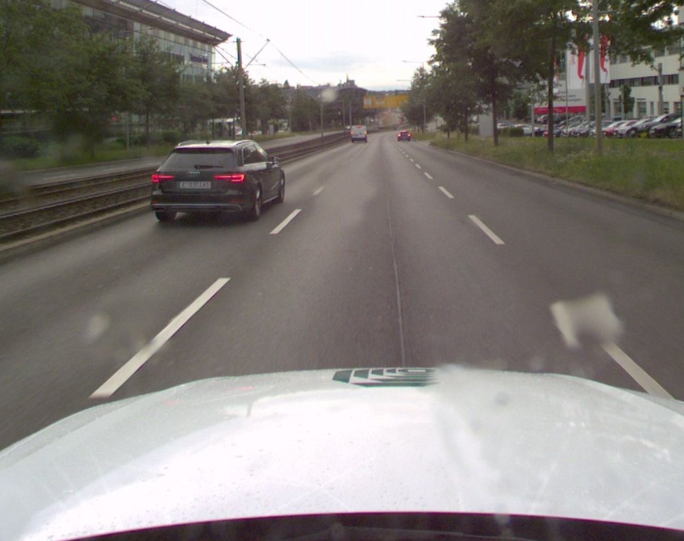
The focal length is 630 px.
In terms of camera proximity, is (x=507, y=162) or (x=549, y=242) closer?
(x=549, y=242)

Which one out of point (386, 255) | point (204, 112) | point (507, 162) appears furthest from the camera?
point (204, 112)

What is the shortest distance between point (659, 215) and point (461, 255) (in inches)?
187

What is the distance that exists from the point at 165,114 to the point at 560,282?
71068mm

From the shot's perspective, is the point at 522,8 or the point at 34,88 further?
the point at 34,88

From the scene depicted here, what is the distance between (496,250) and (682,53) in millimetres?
6741

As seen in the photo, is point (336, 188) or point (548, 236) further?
point (336, 188)

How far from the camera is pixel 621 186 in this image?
528 inches

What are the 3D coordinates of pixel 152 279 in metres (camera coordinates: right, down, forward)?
(-2.00, 0.05, 7.01)

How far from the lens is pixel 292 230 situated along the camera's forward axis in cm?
1003

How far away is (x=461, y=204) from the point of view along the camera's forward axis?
12.9 m

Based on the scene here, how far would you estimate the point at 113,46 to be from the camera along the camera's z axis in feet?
155

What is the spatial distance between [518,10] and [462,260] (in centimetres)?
1520

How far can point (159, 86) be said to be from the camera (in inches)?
2297

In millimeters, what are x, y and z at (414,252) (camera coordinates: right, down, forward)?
(923, -234, 7977)

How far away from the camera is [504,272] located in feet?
22.4

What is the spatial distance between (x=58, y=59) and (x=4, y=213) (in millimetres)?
30514

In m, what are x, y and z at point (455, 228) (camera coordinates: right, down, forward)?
(1.80, -0.65, 9.83)

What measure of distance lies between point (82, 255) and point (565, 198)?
31.8ft

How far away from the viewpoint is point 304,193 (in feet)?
51.8

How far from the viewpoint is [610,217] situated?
10.3m

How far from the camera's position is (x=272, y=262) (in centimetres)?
770

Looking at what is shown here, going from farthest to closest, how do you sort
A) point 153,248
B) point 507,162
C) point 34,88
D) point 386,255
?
point 34,88
point 507,162
point 153,248
point 386,255
